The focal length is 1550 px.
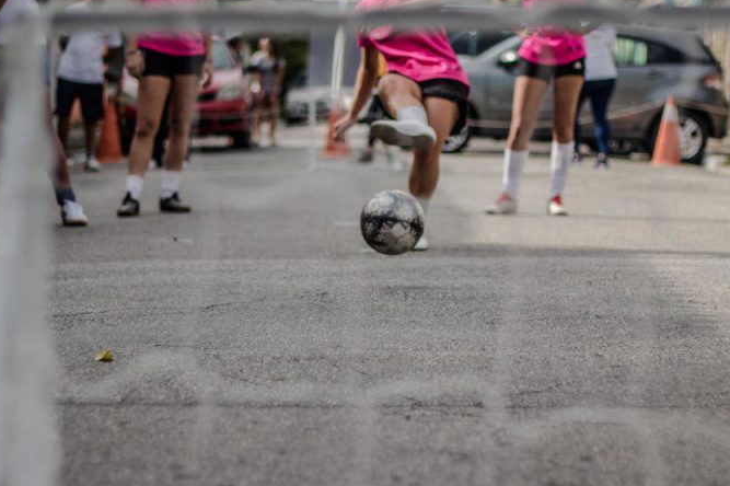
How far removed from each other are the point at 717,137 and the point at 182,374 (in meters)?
15.3

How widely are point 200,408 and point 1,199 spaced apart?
195 centimetres

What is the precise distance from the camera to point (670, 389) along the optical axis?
4163 millimetres

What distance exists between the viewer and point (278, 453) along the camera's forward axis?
11.1 ft

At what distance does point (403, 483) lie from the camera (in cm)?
314

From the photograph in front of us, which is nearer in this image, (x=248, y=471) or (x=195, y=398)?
(x=248, y=471)

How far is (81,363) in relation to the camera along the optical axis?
14.8ft

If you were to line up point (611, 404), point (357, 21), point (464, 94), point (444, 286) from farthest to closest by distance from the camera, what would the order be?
point (464, 94) > point (444, 286) > point (611, 404) > point (357, 21)

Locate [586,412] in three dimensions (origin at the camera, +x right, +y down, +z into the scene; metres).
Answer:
(0.55, 0.42, 3.84)

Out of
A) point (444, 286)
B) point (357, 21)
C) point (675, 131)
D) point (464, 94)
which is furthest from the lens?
point (675, 131)

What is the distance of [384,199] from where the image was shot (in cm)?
677

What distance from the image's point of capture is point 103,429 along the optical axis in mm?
3630

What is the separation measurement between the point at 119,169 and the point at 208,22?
46.3 ft

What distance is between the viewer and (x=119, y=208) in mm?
9832

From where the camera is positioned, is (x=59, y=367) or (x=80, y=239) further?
(x=80, y=239)

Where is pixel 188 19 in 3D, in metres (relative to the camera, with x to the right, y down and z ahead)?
(-0.24, -0.31, 2.13)

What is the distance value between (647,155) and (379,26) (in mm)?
17562

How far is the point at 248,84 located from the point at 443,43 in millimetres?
15511

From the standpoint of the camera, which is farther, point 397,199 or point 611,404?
point 397,199

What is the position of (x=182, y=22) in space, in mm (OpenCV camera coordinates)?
(-252, -304, 2136)

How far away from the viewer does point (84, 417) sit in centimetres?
377

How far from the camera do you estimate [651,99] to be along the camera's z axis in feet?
62.4

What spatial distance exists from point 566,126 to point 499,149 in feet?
41.5
